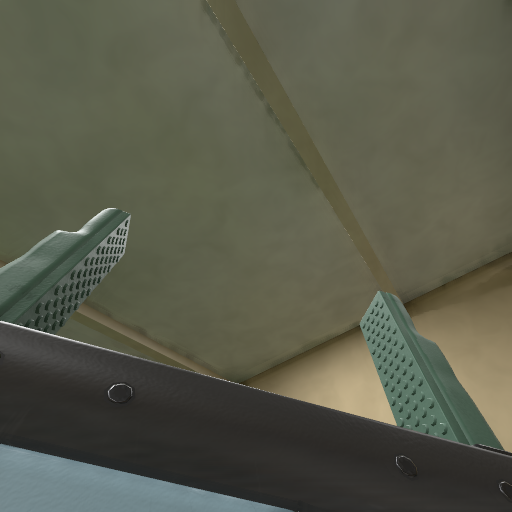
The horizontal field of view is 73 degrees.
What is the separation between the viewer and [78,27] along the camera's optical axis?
1.880m

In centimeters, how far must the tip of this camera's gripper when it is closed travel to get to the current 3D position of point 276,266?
333.0

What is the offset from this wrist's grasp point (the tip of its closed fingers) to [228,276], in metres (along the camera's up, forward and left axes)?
(-0.197, 3.295, 0.272)

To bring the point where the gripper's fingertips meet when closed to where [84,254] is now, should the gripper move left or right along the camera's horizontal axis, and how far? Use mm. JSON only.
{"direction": "left", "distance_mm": 52}

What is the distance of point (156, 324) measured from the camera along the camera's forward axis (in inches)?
148.15

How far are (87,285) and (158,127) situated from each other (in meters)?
2.446

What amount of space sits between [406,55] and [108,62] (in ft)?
6.180

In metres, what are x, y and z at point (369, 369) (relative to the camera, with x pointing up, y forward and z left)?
(-1.360, 4.160, -1.360)

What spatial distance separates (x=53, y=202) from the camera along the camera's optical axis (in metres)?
2.559

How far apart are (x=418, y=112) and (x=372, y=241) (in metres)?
1.282

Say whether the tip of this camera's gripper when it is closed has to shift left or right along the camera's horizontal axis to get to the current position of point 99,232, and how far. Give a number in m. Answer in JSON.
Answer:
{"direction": "left", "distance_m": 0.053}

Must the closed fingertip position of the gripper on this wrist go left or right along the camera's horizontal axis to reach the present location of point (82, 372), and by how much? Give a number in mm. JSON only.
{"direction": "left", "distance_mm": 27}

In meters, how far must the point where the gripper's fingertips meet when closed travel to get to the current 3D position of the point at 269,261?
3.257

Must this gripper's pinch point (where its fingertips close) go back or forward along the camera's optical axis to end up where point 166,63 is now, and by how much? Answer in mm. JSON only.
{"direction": "forward", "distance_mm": 1921}

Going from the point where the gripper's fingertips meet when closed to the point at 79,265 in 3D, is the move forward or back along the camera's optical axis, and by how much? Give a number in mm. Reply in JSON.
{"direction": "back", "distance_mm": 48}

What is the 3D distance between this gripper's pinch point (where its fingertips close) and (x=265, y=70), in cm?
217.5

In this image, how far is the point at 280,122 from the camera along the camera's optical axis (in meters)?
2.268

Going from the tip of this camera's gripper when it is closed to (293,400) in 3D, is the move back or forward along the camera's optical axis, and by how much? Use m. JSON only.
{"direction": "back", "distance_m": 0.087}

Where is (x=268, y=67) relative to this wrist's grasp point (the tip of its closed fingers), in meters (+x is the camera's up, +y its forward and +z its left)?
(1.106, 1.871, -0.074)

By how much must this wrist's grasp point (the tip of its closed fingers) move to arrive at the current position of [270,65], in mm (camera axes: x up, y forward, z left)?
(1115, 1866, -86)
